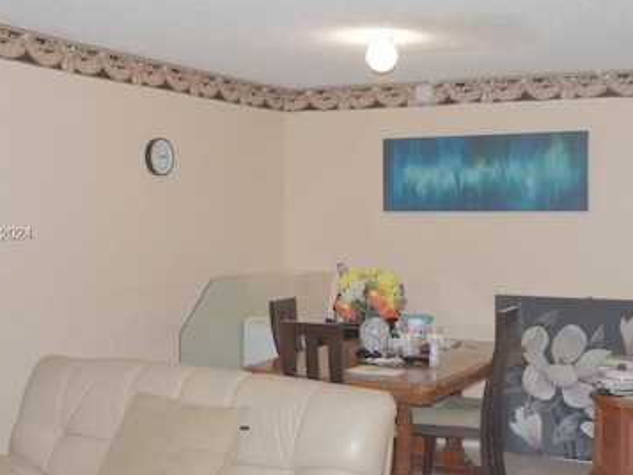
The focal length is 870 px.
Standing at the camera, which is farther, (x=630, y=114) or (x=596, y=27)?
(x=630, y=114)

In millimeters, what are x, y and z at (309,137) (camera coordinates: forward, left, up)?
(6389, 49, 731)

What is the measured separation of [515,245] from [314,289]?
1.45 meters

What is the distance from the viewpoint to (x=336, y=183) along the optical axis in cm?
630

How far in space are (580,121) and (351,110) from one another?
5.38 feet

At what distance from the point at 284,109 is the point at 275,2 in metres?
2.70

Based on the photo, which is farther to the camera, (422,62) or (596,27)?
(422,62)

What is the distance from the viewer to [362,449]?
277cm

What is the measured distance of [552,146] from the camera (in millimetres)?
5478

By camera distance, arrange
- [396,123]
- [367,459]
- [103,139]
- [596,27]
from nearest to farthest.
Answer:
[367,459] → [596,27] → [103,139] → [396,123]

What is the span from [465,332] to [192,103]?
7.63ft

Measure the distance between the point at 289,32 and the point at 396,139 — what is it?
1.84 m

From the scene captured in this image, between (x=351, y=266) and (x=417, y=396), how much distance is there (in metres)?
2.40

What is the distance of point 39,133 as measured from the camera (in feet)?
14.9

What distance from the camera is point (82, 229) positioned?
4.79 m

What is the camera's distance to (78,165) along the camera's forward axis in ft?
15.6

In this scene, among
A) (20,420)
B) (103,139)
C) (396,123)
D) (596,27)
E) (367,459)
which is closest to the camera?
(367,459)

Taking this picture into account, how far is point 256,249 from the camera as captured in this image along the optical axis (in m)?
6.18

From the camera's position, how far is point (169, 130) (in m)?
5.37

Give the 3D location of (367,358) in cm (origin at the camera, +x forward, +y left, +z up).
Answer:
(458, -27, -64)

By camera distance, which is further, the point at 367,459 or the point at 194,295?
the point at 194,295

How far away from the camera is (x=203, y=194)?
5.67m

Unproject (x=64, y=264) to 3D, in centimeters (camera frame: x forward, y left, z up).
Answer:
(470, 132, -14)
